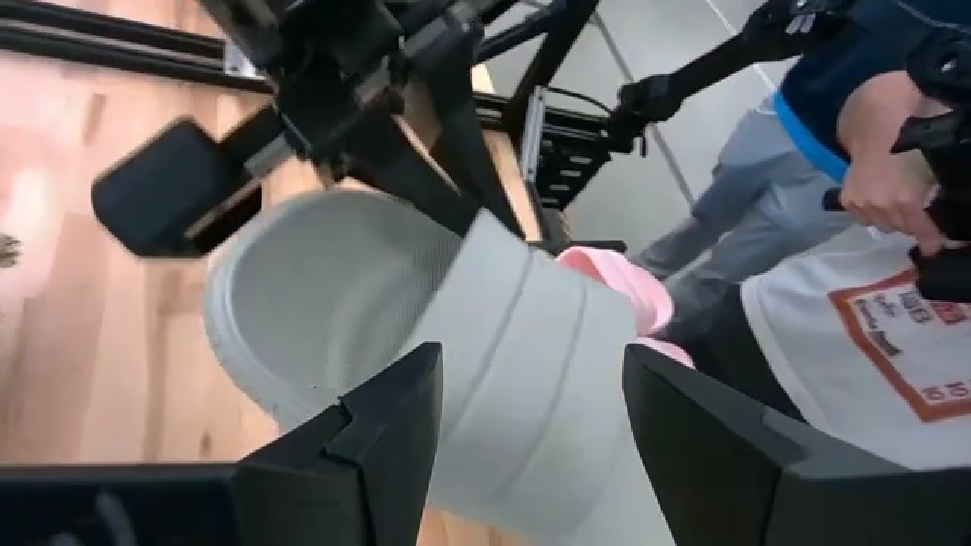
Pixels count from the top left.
What's the spacing between the jaw tips and the strap at (x=524, y=357), in centimetres? Tell me briefly.
The strap at (x=524, y=357) is located 3.9 cm from the end effector's fingertips.
